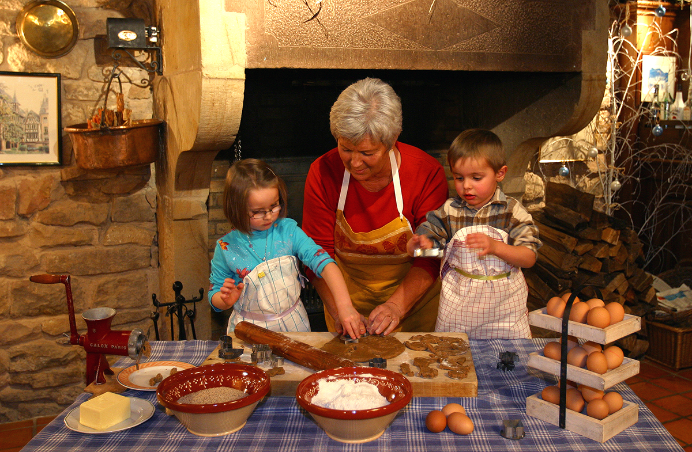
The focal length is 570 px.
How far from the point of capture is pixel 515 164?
3395mm

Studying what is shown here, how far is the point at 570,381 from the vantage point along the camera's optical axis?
140 centimetres

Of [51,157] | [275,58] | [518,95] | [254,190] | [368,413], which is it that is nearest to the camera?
[368,413]

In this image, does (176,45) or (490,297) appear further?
(176,45)

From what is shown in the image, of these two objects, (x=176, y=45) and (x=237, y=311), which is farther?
(x=176, y=45)

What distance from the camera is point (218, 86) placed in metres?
2.16

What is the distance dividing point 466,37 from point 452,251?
108cm

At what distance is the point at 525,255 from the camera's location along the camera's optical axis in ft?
6.13

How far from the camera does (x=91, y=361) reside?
5.14 feet

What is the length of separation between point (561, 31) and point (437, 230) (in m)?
1.38

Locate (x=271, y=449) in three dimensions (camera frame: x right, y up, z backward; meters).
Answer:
(-0.16, -0.48, -1.23)

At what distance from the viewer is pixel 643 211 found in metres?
4.46

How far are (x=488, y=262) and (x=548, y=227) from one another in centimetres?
190

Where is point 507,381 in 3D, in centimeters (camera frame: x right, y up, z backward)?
(43, -42, -154)

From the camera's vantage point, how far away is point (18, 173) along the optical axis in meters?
2.71

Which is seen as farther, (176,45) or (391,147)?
(176,45)

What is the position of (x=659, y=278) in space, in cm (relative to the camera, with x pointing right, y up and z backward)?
(225, -38, -413)

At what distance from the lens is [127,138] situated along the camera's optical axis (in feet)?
8.31

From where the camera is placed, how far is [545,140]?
128 inches

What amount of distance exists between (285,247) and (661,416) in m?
2.34

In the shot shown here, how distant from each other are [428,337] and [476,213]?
1.69 ft

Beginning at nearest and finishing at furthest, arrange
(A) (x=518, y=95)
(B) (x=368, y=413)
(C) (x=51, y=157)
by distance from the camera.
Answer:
(B) (x=368, y=413)
(C) (x=51, y=157)
(A) (x=518, y=95)

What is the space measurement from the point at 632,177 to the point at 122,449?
164 inches
